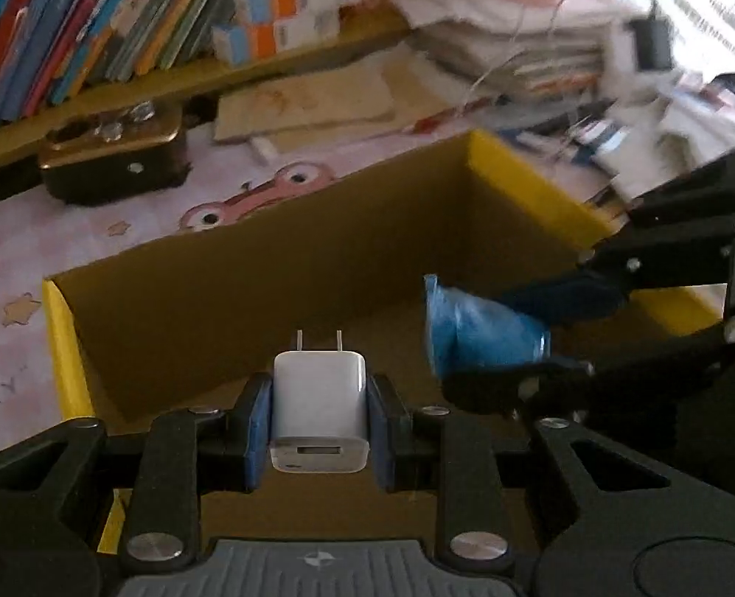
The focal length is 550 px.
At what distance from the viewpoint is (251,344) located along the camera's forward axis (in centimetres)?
30.5

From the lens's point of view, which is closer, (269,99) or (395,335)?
(395,335)

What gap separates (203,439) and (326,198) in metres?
0.19

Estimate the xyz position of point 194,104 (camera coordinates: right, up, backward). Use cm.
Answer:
(-19.1, 21.6, -56.8)

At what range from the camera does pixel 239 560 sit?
0.197ft

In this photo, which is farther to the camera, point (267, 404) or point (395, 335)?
point (395, 335)

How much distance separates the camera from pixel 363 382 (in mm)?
137

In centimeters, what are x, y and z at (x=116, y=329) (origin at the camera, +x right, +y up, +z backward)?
(-12.0, -1.7, -24.7)

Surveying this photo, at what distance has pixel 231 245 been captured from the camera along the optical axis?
0.833 ft

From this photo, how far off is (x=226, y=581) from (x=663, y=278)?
15.4 cm

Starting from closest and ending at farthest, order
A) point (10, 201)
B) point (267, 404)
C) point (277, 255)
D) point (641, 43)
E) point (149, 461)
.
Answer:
point (149, 461)
point (267, 404)
point (277, 255)
point (10, 201)
point (641, 43)

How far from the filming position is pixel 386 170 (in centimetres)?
27.7

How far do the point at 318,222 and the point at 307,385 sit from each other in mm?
152

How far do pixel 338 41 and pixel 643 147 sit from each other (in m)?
0.37

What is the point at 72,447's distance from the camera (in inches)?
3.20

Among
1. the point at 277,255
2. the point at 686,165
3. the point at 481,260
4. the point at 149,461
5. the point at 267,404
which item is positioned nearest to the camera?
the point at 149,461

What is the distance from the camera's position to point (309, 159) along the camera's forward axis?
49.3 cm

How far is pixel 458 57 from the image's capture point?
1.901ft

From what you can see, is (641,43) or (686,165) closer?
(686,165)

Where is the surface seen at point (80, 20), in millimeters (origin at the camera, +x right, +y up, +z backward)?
(-306, 299, -482)

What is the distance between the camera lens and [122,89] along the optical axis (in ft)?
1.80

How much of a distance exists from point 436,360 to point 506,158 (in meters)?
0.14

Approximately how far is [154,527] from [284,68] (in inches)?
24.06
